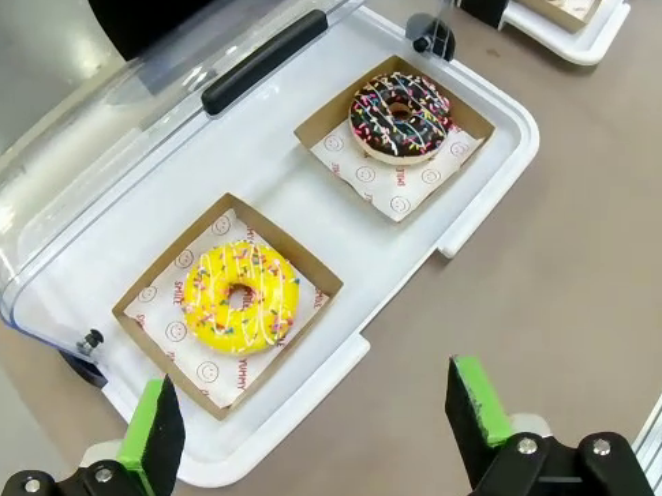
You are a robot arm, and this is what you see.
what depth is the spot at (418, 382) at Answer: That's 0.39 meters.
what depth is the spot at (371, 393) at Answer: That's 0.39 meters.
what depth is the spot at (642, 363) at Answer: That's 0.39 meters.
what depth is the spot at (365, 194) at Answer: That's 0.43 meters.
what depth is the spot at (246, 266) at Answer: That's 0.38 meters.
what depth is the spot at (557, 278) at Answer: That's 0.42 meters.
